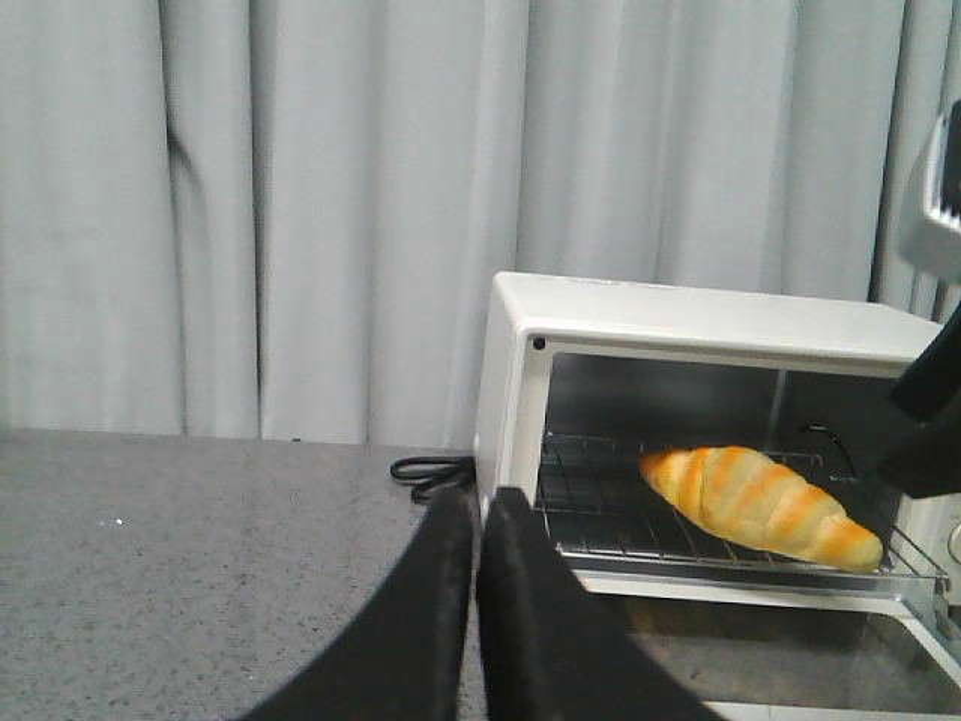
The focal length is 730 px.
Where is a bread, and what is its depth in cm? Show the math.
Position in the image: (742, 496)
Edges: (747, 545), (777, 463)
Span in the image = sqrt((777 - 747)^2 + (545 - 463)^2) = 87 px
True span: about 5.6 cm
Depth = focal length * true span / span in the image = 730 * 5.6 / 87 = 47.0 cm
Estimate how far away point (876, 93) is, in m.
0.731
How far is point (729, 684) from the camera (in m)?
0.446
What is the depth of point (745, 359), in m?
0.470
